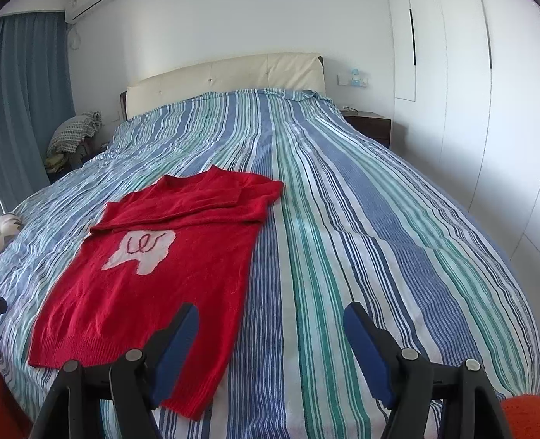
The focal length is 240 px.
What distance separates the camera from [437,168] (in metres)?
1.215

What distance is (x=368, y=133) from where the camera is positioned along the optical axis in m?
1.507

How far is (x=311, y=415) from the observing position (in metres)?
0.137

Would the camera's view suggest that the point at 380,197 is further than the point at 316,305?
Yes

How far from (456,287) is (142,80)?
7.479ft

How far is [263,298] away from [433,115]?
5.199 feet

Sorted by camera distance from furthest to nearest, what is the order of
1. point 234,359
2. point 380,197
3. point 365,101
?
1. point 365,101
2. point 380,197
3. point 234,359

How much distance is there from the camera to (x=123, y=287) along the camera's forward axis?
0.253m

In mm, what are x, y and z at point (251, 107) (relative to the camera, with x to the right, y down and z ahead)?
(-110, -698, 1369)

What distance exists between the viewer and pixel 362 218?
35.8 cm

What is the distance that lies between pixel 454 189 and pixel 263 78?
4.687ft

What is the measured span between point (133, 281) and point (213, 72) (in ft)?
5.626

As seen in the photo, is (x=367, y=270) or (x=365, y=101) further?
(x=365, y=101)

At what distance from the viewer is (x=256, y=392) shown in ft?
0.519

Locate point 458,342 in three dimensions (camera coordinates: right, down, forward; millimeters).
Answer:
(190, 116, 157)

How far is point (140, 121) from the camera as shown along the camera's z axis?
60.54 inches

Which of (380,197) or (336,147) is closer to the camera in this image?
(380,197)

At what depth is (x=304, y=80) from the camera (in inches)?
59.23

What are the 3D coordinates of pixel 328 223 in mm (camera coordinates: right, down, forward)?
(91, 5, 365)

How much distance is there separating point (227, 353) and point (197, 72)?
1.869m

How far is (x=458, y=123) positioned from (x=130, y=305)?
151.2cm

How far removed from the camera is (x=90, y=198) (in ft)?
1.992

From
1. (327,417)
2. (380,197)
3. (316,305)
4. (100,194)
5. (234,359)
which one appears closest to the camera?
(327,417)
